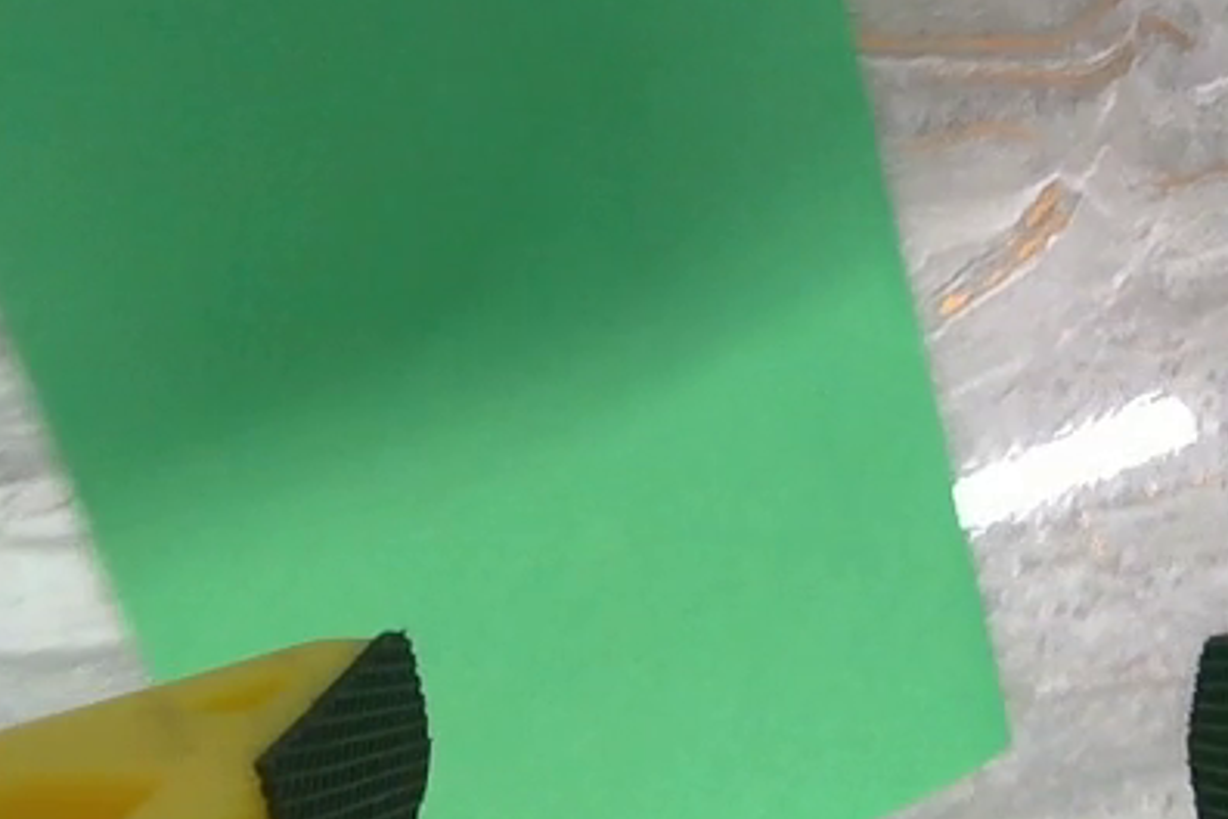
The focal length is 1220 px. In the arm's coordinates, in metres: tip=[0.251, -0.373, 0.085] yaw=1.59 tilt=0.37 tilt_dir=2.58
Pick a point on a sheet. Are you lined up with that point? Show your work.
Sheet: at (404, 184)
Spot straight below the gripper: (699, 442)
Error right in the image ~ -0.035 m
Error up in the image ~ 0.035 m
Image right, in the arm's axes = (cos(yaw), sin(yaw)) = (cos(1.59), sin(1.59)) = (-0.019, 1.000)
Image up, in the arm's axes = (-sin(yaw), cos(yaw)) = (-1.000, -0.019)
Move = error right * image right + error up * image up = -0.035 * (-0.019, 1.000) + 0.035 * (-1.000, -0.019) = (-0.034, -0.036) m
New position = tip + move = (0.251, -0.373) + (-0.034, -0.036) = (0.217, -0.409) m
Length of the move = sqrt((-0.034)**2 + (-0.036)**2) = 0.050 m
Lined up (within 0.02 m)? 0.050 >= 0.02, so no
